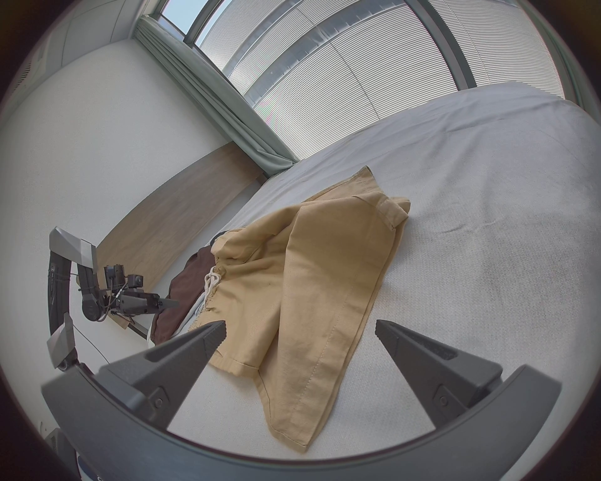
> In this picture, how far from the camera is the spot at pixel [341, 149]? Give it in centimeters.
66.2 cm.
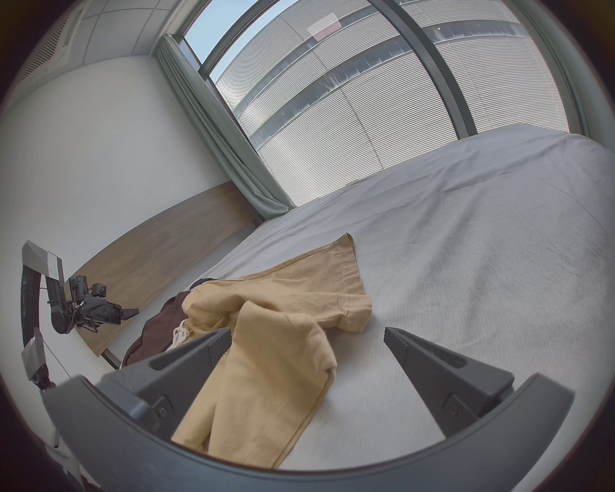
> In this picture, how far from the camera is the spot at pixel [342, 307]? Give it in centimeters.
14.2 cm.
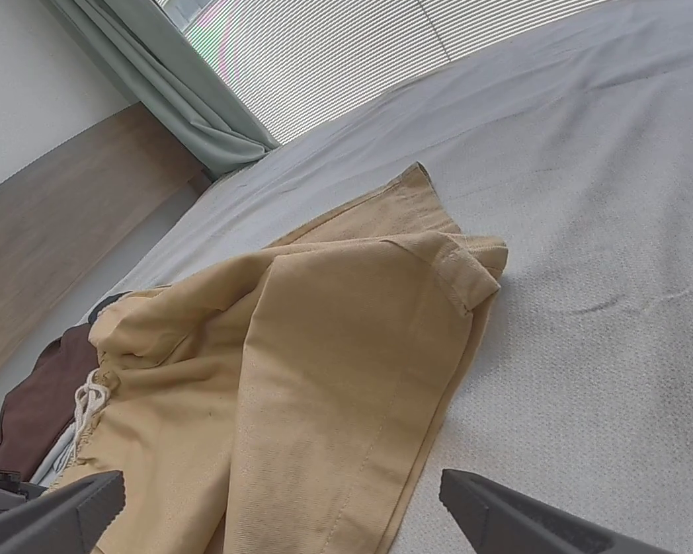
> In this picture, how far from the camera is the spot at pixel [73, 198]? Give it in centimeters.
85.8 cm.
